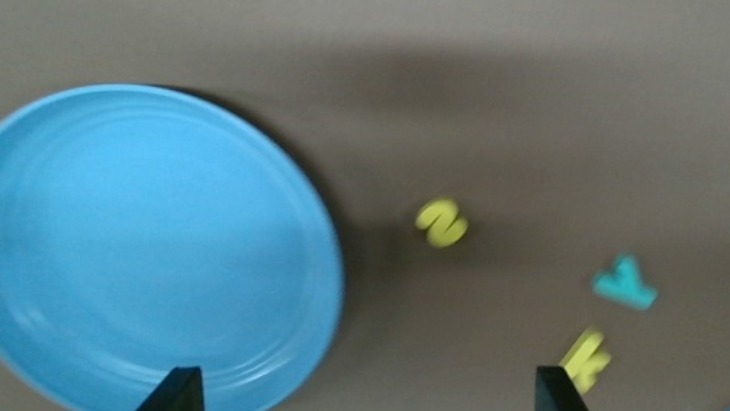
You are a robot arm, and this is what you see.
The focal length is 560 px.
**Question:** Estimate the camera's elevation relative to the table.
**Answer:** Roughly 28.3 cm

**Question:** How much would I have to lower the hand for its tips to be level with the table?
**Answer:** Roughly 14.4 cm

